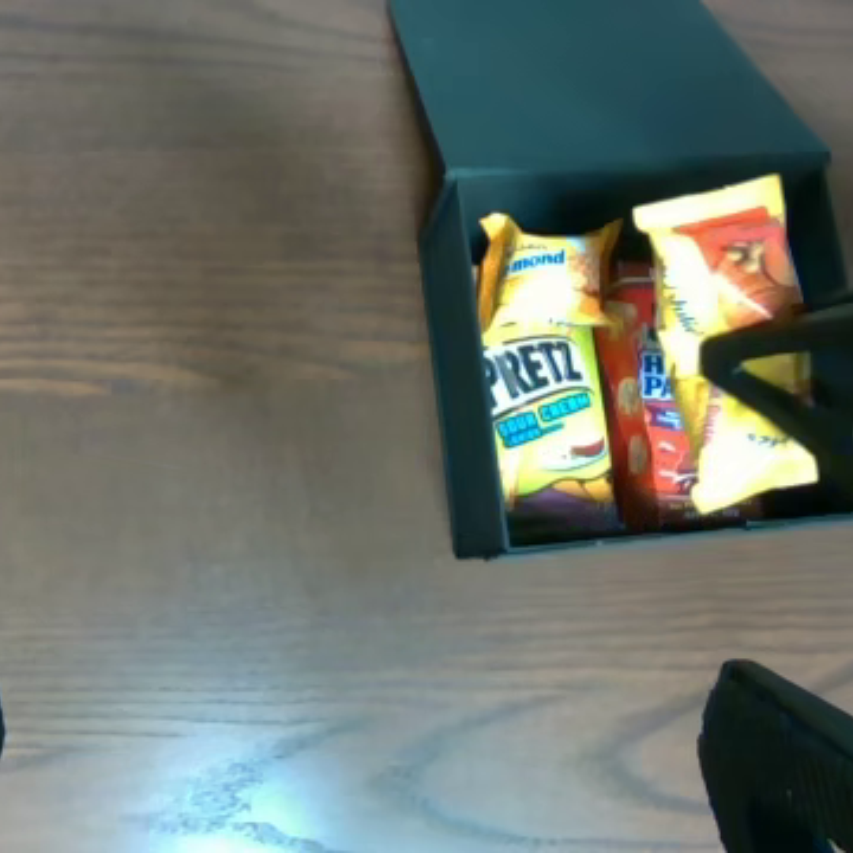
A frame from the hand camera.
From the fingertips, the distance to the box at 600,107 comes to 15.6 inches.
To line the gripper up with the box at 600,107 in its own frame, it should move 5.3 inches to the right and 1.8 inches up.
